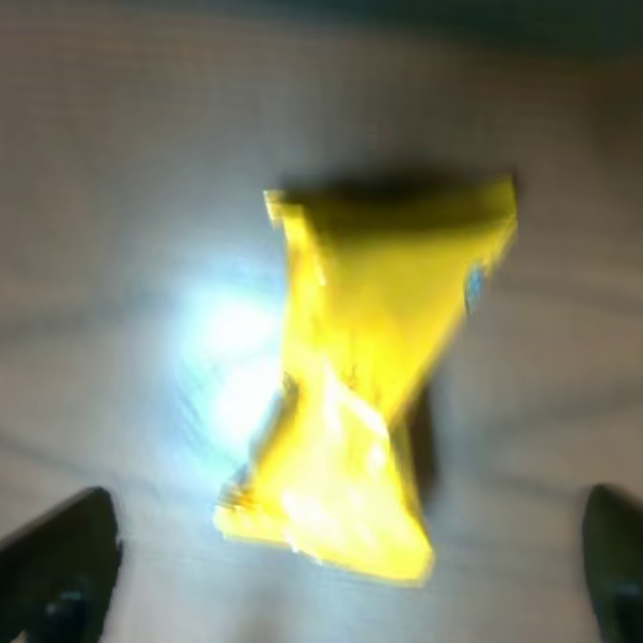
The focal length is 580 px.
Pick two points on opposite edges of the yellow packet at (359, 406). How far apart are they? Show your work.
Physical size ≈ 10.9 cm
Edges: (334, 563), (392, 200)
Size in the image = sqrt((392 - 334)^2 + (563 - 200)^2) = 368 px
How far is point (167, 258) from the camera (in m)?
0.18
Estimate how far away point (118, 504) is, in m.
0.21
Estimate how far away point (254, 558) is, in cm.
21.0
